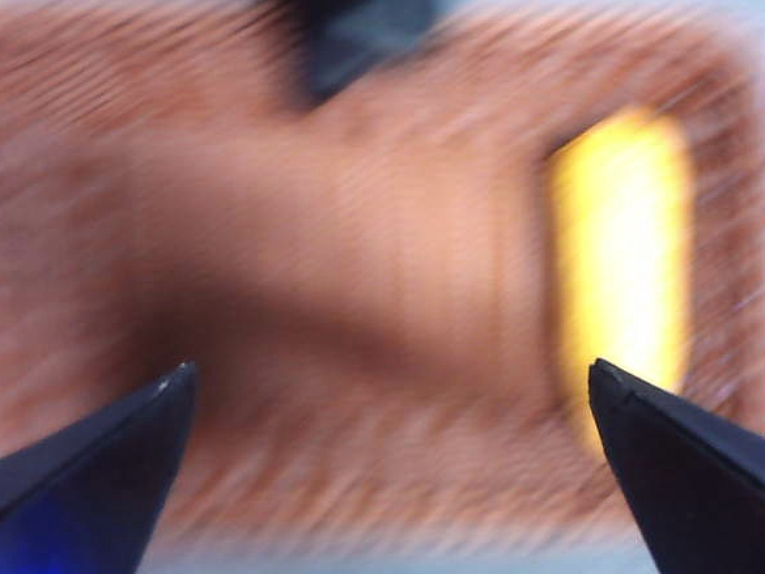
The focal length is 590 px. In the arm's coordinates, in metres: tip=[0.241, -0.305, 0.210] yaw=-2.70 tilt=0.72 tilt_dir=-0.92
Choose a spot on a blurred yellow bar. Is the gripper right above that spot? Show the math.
Blurred yellow bar: at (619, 262)
Spot straight below the gripper: (452, 426)
Offset right in the image ≈ 0.071 m
Offset up in the image ≈ 0.059 m
Image right, in the arm's axes = (cos(yaw), sin(yaw)) = (cos(-2.70), sin(-2.70)) = (-0.904, -0.427)
Image up, in the arm's axes = (-sin(yaw), cos(yaw)) = (0.427, -0.904)
Move = offset right · image right + offset up · image up = 0.071 · (-0.904, -0.427) + 0.059 · (0.427, -0.904) = (-0.039, -0.084) m
New position = tip + move = (0.241, -0.305) + (-0.039, -0.084) = (0.202, -0.389) m
Distance to move = √((-0.039)² + (-0.084)²) = 0.093 m
Lined up (within 0.02 m)? 0.093 ≥ 0.02, so no
